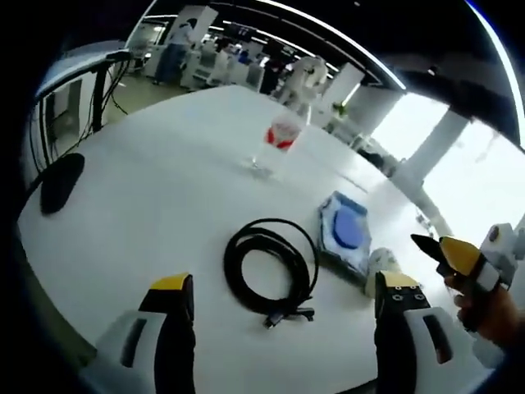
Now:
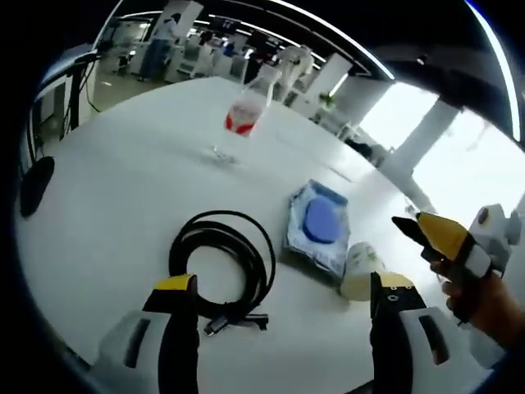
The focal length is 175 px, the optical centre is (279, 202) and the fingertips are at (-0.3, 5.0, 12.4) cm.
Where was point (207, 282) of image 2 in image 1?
[258, 281]
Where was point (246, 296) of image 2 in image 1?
[293, 293]
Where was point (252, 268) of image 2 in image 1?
[297, 269]
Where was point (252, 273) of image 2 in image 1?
[297, 274]
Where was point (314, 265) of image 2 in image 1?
[346, 267]
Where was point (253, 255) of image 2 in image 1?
[297, 258]
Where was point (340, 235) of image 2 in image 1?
[363, 241]
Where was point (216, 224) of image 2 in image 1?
[263, 230]
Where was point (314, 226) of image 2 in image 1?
[342, 234]
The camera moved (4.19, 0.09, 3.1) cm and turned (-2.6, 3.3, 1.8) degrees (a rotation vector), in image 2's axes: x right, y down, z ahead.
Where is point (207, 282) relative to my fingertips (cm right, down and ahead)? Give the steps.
Match in image 1: (258, 281)
Lens distortion: too large to triangulate
Depth ≈ 15.0 cm
Right of the camera ≈ -7.3 cm
Down from the camera ≈ 8.1 cm
Offset = (right, down, depth) - fingertips = (-7.3, 8.1, 15.0) - (-0.3, 5.0, 12.4) = (-7.0, 3.1, 2.6) cm
Between the fingers? no
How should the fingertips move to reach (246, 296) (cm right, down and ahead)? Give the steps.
Match in image 1: (293, 293)
Lens distortion: too large to triangulate
Depth ≈ 15.0 cm
Right of the camera ≈ -3.3 cm
Down from the camera ≈ 9.2 cm
Offset = (right, down, depth) - fingertips = (-3.3, 9.2, 15.0) - (-0.3, 5.0, 12.4) = (-3.0, 4.2, 2.6) cm
Between the fingers? no
